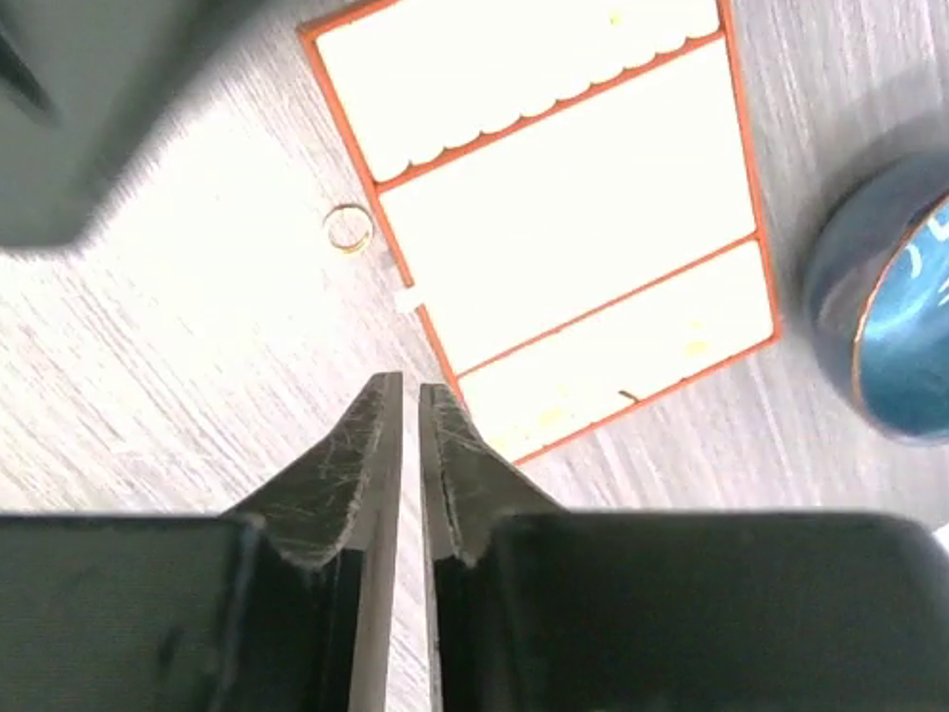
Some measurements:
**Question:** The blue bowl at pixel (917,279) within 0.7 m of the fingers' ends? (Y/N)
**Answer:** Y.

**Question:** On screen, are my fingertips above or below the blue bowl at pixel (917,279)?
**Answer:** Below.

